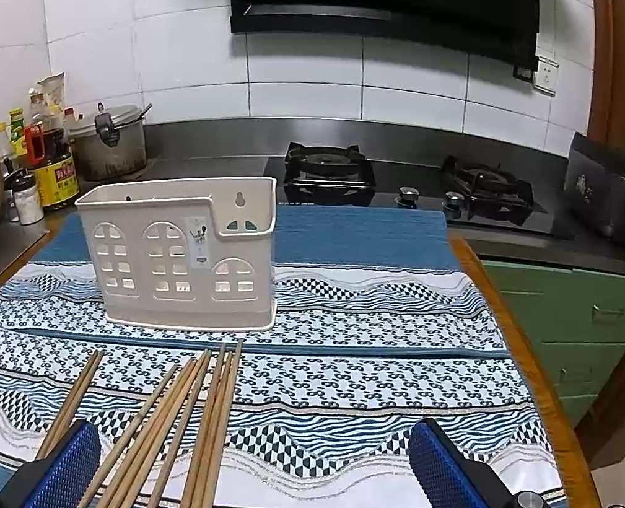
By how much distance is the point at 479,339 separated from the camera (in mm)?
382

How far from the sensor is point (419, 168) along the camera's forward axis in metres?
1.076

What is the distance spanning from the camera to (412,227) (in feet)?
1.939

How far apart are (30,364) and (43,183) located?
1.926ft

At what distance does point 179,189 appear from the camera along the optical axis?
0.371 meters

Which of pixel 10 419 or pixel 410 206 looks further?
pixel 410 206

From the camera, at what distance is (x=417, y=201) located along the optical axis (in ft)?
2.678

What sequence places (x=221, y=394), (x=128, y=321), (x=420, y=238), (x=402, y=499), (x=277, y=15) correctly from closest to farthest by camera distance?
1. (x=402, y=499)
2. (x=221, y=394)
3. (x=128, y=321)
4. (x=420, y=238)
5. (x=277, y=15)

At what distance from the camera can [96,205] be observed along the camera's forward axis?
1.030 ft

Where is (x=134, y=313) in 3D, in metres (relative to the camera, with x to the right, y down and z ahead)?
(-0.188, 0.060, 0.371)

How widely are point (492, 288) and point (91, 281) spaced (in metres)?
0.557

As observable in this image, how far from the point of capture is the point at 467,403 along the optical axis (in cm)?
31.1

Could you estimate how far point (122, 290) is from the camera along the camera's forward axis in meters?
0.360

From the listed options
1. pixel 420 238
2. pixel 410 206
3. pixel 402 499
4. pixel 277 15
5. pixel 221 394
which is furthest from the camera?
pixel 277 15

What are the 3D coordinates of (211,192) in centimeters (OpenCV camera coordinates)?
(-10.0, -6.4, 37.4)

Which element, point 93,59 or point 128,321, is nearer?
point 128,321

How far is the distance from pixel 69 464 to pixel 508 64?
1336mm

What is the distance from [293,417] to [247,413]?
3.9 cm

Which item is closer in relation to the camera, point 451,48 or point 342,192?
point 342,192

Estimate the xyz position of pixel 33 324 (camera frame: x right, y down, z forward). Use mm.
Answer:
(-328, 73, 357)

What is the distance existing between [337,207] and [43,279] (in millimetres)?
473

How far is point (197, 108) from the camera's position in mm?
1063

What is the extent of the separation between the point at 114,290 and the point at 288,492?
269 mm
